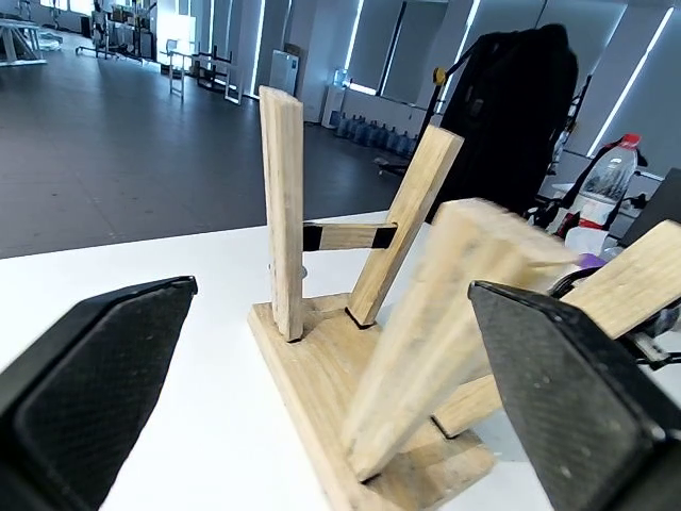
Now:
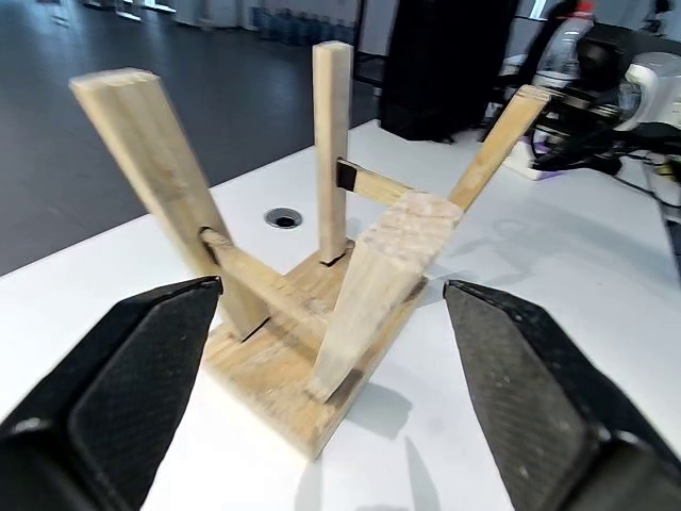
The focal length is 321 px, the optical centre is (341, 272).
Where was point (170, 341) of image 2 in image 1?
on the gripper
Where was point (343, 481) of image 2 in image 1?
out of view
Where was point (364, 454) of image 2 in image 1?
out of view
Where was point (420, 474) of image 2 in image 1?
out of view
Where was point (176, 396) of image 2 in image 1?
on the gripper
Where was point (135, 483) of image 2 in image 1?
on the gripper
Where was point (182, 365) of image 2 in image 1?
on the gripper
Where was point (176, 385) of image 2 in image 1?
on the gripper
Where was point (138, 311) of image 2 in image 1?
on the gripper
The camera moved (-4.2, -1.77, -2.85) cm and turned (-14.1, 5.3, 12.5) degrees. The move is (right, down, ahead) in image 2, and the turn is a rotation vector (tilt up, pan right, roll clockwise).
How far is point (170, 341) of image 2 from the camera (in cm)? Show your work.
Match in image 1: it moves with the camera, so can't triangulate
Depth by eye ≈ 7.4 cm
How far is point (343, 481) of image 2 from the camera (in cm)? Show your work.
Match in image 1: out of view, so can't triangulate
Depth by eye ≈ 23.7 cm
